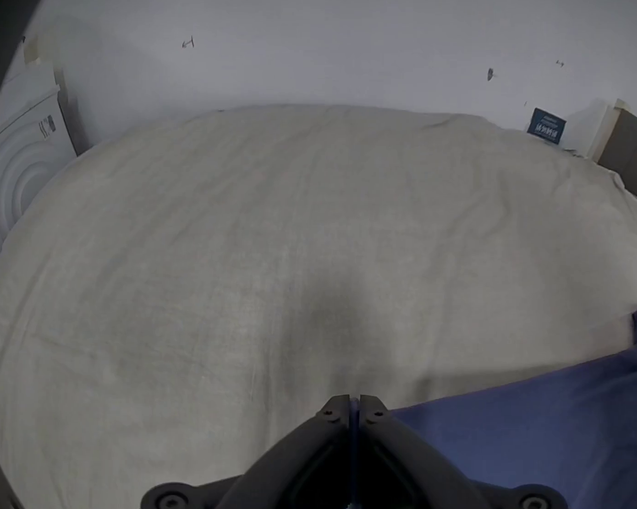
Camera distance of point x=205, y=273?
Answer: 24.4 centimeters.
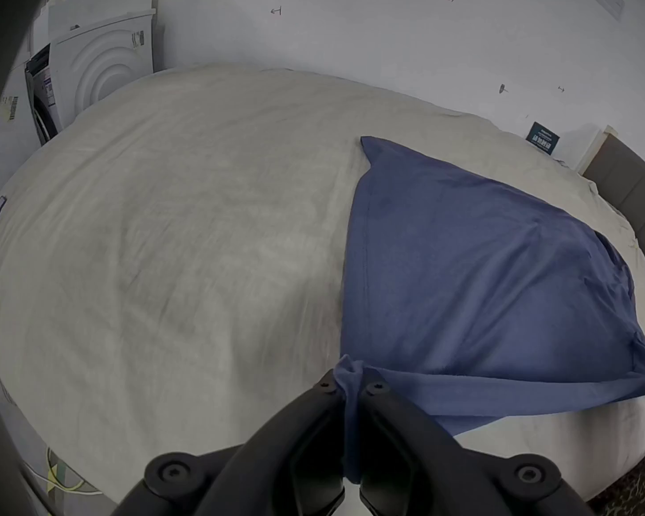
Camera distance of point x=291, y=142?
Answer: 36.8 centimeters.
